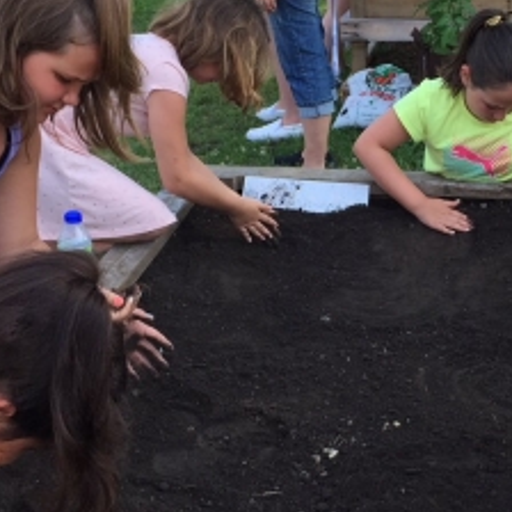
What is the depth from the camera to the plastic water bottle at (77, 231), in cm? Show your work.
Edges: (74, 209), (74, 251)
True size parallel to the image plane ~ 13.2 cm
Apparent size = 251 - 209 = 42 px
Focal length ~ 1160 px
Depth = focal length * true size / apparent size = 1160 * 13.2 / 42 = 364.6 cm
